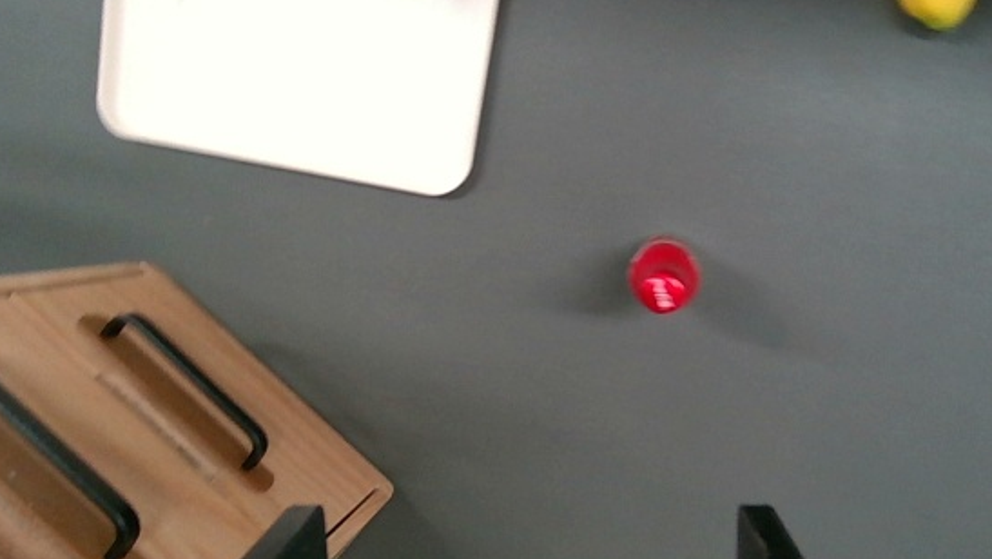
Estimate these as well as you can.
**Are your fingers closer to the long black bar handle at pixel (x=95, y=487) or the red bottle?**
the red bottle

